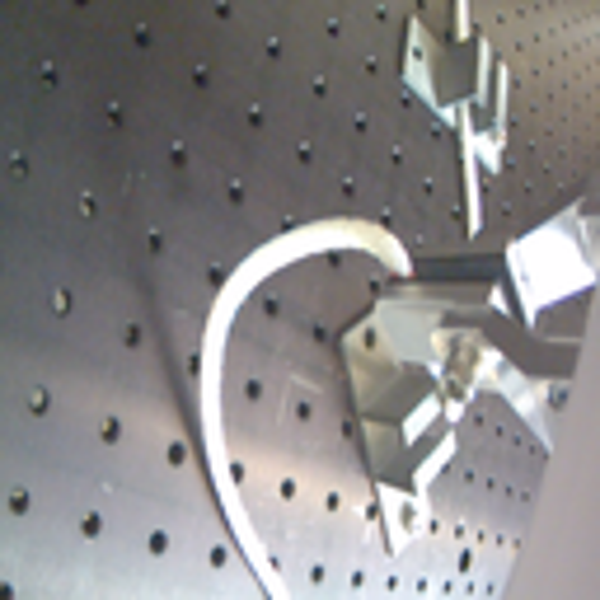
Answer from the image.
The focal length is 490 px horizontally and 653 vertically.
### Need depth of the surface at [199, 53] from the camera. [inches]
6.7 inches

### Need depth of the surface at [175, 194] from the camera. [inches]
6.5 inches

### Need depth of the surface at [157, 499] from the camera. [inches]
6.2 inches

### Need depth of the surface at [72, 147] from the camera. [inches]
5.7 inches

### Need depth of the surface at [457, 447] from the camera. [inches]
9.9 inches

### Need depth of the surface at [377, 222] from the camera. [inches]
8.6 inches

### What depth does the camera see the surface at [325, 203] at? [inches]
8.0 inches

